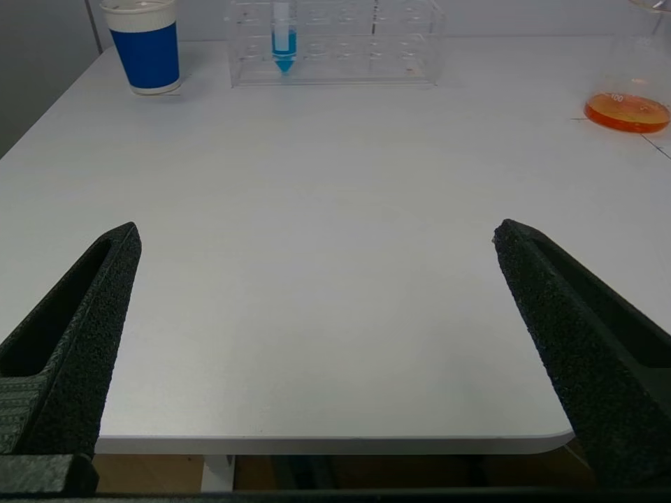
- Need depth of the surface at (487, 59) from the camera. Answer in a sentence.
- I'd say 583 millimetres.
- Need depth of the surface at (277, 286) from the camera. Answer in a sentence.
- I'd say 279 millimetres.
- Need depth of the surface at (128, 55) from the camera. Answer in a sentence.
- I'd say 465 millimetres.
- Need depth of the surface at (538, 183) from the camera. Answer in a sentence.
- I'd say 375 millimetres.
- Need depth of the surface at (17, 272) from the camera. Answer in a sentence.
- I'd say 276 millimetres.
